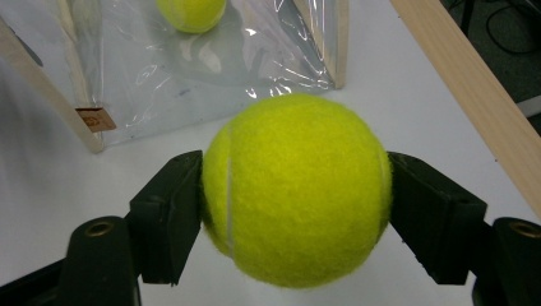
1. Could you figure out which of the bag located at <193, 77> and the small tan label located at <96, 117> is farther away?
The bag.
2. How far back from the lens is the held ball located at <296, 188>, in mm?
Approximately 71 mm.
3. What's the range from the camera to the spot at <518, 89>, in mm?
Approximately 1169 mm.
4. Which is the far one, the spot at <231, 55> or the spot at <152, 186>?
The spot at <231, 55>.
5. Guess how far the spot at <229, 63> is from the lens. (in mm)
Approximately 289 mm.
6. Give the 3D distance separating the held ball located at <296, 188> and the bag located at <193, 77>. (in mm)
Approximately 239 mm.
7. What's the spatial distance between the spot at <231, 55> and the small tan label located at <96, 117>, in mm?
Approximately 146 mm.
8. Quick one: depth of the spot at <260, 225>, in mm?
Approximately 73 mm.
